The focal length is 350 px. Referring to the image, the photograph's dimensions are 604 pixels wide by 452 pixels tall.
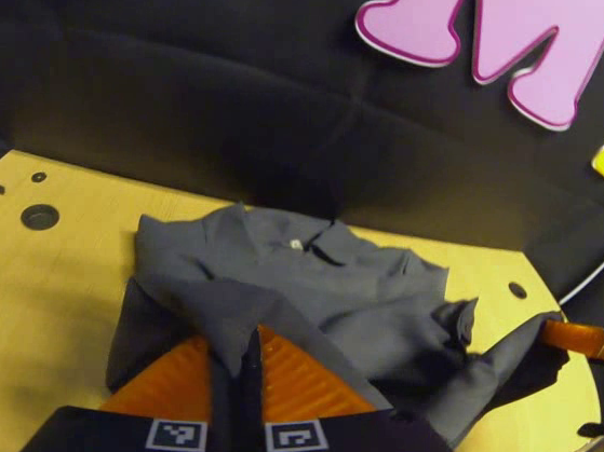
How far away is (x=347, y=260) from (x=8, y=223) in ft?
1.51

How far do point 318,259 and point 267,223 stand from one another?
9.2cm

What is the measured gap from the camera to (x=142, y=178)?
44.2cm

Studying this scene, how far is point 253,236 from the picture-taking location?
18.03 inches

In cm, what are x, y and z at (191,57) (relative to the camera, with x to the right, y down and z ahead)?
(-10.2, -18.3, 28.2)

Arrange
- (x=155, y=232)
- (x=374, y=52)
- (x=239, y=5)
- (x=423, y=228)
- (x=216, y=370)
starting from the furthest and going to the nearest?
1. (x=423, y=228)
2. (x=155, y=232)
3. (x=374, y=52)
4. (x=239, y=5)
5. (x=216, y=370)

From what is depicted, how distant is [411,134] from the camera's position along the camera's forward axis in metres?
0.39

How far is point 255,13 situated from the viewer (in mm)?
251

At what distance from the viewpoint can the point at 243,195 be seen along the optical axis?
0.47m

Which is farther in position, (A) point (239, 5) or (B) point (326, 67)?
(B) point (326, 67)

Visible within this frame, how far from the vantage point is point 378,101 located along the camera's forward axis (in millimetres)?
347

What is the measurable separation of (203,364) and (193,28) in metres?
0.30

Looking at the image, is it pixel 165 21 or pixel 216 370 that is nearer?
pixel 216 370

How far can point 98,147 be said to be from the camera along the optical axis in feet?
1.23

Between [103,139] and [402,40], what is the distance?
1.209 ft

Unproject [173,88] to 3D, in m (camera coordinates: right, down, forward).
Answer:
(-0.130, -0.160, 0.311)

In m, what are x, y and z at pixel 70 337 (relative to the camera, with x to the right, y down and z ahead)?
(-0.214, 0.134, 0.266)

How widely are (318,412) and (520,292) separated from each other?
27.65 inches

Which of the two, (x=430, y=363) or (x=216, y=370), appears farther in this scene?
(x=430, y=363)

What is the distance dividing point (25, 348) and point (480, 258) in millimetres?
751

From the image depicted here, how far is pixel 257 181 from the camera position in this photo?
0.45 meters

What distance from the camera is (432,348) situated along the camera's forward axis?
0.35 metres

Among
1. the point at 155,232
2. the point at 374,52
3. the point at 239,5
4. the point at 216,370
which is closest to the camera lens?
the point at 216,370
